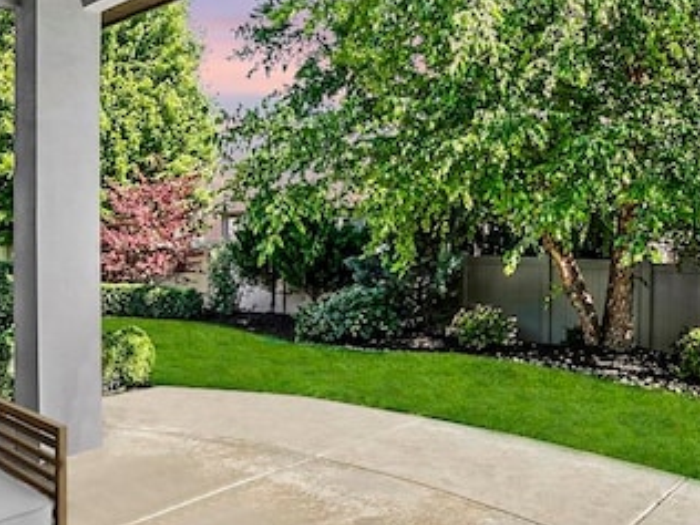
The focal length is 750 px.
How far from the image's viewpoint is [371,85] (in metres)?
6.68

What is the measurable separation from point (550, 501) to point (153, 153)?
9.38m

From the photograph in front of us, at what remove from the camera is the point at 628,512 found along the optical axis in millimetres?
3604

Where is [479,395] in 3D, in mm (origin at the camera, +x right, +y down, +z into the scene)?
(1141, 1144, 6620)

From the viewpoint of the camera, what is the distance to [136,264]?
10.9 meters

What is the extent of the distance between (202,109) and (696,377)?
8.74 metres

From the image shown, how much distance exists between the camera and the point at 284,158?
7.20 meters

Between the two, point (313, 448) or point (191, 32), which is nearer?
point (313, 448)

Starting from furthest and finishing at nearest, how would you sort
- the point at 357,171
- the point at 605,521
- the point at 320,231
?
1. the point at 320,231
2. the point at 357,171
3. the point at 605,521

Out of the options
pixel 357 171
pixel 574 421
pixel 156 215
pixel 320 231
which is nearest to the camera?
pixel 574 421

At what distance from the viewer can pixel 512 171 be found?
6.12 metres

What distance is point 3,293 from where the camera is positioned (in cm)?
588

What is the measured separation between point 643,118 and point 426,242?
3714 millimetres

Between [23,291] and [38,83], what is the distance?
123cm

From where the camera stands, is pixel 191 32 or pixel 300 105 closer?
pixel 300 105

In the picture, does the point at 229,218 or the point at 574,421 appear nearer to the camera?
the point at 574,421

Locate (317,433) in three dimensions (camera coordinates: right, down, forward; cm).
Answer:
(-19, 111, 515)

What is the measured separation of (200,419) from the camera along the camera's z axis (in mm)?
5516

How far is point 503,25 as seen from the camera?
17.7ft

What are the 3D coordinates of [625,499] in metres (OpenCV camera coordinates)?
(1.38, 1.18, 3.77)

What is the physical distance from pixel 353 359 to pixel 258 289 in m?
2.81

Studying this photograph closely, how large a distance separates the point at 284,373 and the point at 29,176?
3.61 metres

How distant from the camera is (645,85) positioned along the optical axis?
565 cm
